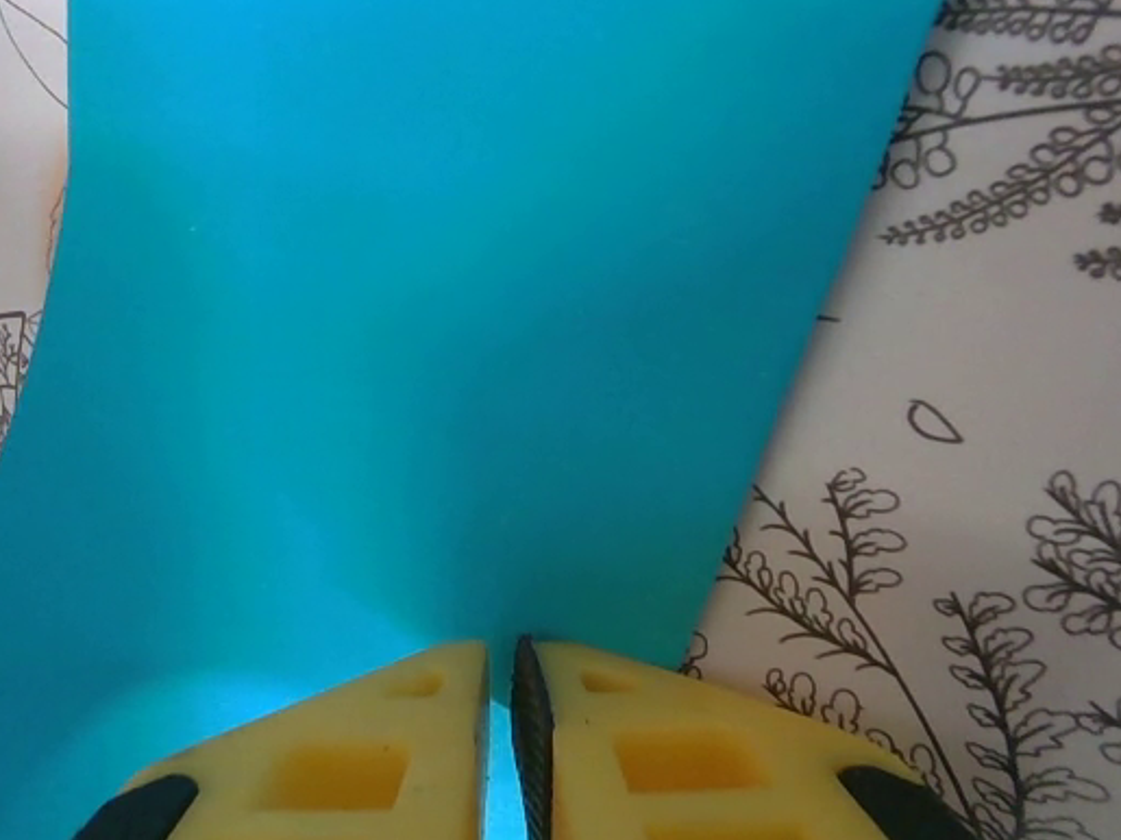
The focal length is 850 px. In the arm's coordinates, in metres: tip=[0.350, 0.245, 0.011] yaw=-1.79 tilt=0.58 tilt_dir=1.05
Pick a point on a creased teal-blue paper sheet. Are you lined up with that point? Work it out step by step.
Creased teal-blue paper sheet: pixel (482, 133)
Where the gripper would land: (517, 673)
Gap right in the image ≈ -0.002 m
Gap up in the image ≈ 0.058 m
Image right, in the arm's axes = (cos(yaw), sin(yaw)) = (cos(-1.79), sin(-1.79)) = (-0.217, -0.976)
Image up, in the arm's axes = (-sin(yaw), cos(yaw)) = (0.976, -0.217)
Move = gap right × image right + gap up × image up = -0.002 × (-0.217, -0.976) + 0.058 × (0.976, -0.217) = (0.057, -0.011) m
New position = tip + move = (0.350, 0.245) + (0.057, -0.011) = (0.407, 0.234) m
Length of the move = √(0.057² + (-0.011)²) = 0.058 m
Lined up (within 0.02 m)? 0.058 ≥ 0.02, so no
